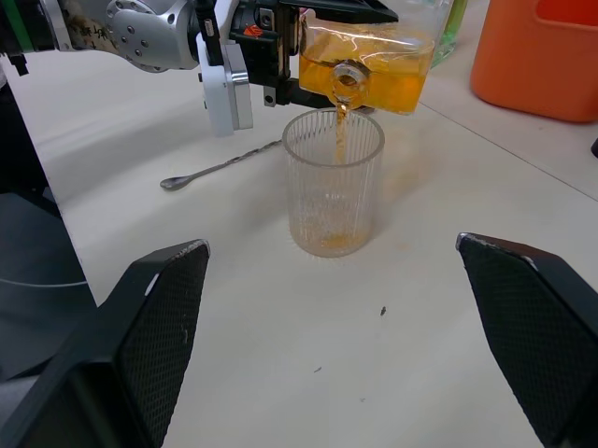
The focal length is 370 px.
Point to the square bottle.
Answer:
(365, 57)

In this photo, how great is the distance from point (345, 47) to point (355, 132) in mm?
58

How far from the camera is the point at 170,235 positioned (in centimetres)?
30.1

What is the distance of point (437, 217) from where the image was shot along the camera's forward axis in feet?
1.024

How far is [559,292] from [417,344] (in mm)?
188

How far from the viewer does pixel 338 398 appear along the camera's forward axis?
8.54 inches

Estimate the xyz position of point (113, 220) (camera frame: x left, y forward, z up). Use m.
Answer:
(0.160, 0.312, 0.001)

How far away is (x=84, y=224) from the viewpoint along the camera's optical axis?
309 mm

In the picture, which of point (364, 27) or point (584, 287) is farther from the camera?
point (364, 27)

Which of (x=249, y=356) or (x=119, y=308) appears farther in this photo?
(x=249, y=356)

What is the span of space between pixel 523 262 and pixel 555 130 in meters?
0.408

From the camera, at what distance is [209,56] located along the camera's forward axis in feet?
0.682

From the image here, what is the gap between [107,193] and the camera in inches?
13.16

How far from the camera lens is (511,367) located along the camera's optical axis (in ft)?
0.258

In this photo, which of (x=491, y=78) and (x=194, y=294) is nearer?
(x=194, y=294)

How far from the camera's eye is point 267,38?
0.235m

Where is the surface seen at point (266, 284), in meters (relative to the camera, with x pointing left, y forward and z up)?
(0.024, 0.271, -0.047)

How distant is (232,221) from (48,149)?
23.0cm

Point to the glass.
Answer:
(334,182)
